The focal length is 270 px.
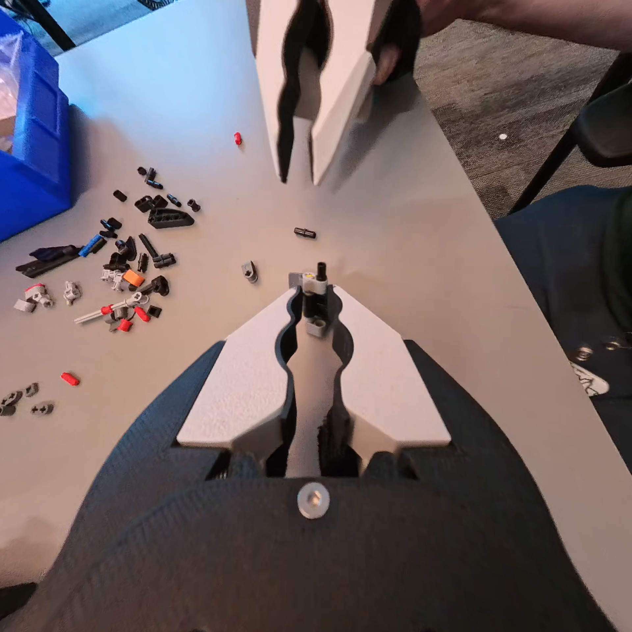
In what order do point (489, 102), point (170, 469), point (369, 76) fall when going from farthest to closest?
point (489, 102) → point (369, 76) → point (170, 469)

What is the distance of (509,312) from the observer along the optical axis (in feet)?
0.503

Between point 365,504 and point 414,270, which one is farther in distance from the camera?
point 414,270

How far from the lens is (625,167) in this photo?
89.9 centimetres

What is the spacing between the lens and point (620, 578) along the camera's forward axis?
0.112 meters

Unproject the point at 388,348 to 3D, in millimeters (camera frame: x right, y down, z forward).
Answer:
(25, 11, 91)

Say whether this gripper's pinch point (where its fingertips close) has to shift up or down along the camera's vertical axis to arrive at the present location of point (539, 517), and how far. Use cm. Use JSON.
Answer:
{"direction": "down", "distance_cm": 5.4}

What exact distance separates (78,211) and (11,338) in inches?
5.12

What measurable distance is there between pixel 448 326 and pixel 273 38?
190mm

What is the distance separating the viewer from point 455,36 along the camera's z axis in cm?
126.1

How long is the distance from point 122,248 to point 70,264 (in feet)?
0.206

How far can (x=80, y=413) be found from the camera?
19.0 centimetres

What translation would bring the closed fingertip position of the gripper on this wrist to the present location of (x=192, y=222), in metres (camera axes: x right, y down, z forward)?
(-0.104, -0.063, 0.071)

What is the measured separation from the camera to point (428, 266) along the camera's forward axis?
0.564 feet

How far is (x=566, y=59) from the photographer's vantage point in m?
1.094

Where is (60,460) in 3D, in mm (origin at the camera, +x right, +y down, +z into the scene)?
(-175, 99, 182)

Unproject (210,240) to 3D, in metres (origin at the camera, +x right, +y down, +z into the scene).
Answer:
(-0.086, -0.061, 0.215)

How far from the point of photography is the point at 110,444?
178 millimetres

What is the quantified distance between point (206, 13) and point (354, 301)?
17.63 inches

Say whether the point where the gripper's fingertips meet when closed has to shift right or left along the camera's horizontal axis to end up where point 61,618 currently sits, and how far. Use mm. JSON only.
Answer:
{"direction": "left", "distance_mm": 36}

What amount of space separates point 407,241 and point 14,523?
1.051 feet

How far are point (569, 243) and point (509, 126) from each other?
119.5cm

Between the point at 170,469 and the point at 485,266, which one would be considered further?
the point at 485,266

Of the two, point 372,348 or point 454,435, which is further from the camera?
point 372,348

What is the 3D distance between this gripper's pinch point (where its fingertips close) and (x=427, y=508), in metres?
0.117

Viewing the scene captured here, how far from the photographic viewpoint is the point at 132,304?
205mm

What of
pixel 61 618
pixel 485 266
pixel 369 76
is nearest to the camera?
pixel 61 618
